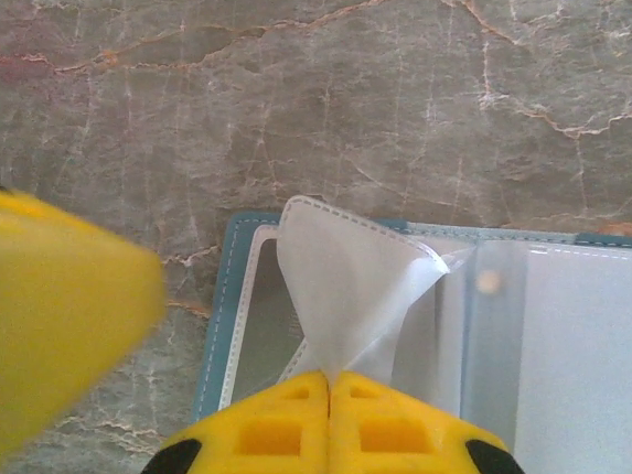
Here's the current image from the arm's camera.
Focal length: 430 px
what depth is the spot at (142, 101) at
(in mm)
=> That's 168 mm.
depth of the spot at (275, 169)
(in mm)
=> I'd say 144 mm.
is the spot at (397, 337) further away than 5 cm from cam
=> Yes.
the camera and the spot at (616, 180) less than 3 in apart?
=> No.
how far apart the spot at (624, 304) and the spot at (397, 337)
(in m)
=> Estimated: 0.056 m.
